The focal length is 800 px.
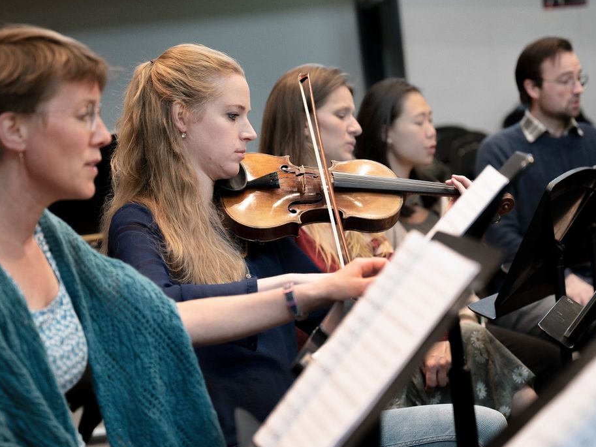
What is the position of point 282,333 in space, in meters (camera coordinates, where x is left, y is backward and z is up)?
(0.03, -1.68, -0.23)

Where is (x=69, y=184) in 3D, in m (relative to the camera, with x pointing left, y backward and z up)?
(0.33, -1.13, 0.05)

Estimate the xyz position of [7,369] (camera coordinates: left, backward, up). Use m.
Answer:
(0.36, -1.00, -0.18)

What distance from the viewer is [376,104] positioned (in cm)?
279

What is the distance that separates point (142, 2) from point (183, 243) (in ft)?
17.3

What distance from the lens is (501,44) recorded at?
6401mm

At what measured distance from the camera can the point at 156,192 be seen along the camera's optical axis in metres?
1.69

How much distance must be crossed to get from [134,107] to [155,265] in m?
0.43

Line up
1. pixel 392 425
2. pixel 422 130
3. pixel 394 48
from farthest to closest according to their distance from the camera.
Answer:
1. pixel 394 48
2. pixel 422 130
3. pixel 392 425

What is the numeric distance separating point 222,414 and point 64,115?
2.19 feet

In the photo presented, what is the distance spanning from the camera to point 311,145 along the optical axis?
2265 millimetres

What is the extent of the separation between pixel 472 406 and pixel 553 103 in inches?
88.0

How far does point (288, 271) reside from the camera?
184cm

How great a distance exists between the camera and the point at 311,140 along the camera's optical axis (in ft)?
7.51

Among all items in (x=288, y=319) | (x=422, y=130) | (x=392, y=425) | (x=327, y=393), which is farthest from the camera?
(x=422, y=130)

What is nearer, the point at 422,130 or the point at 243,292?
the point at 243,292

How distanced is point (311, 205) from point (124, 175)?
0.43 m

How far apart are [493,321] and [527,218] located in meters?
0.53

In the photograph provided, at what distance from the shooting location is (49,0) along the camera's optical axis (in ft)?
20.7

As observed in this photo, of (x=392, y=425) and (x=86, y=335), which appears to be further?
(x=392, y=425)

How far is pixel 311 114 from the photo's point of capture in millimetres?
2318

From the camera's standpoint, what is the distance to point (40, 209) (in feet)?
3.80

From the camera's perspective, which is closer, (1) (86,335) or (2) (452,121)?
(1) (86,335)
